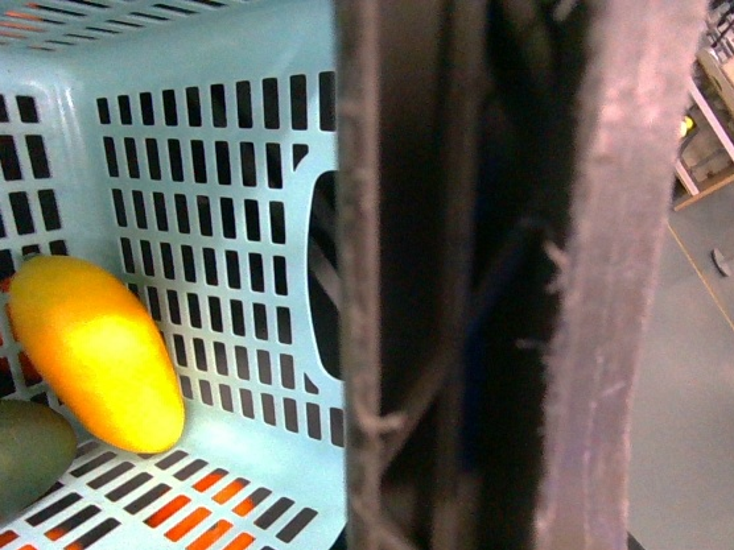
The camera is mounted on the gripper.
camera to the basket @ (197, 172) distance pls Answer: I'd say 26.1 cm.
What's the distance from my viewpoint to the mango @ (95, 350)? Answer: The depth is 26.0 cm.
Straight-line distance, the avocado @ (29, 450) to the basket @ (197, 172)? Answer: It's about 15.7 cm.
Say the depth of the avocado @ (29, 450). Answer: Close to 25.1 cm.
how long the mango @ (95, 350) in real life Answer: Maybe 12.2 cm.
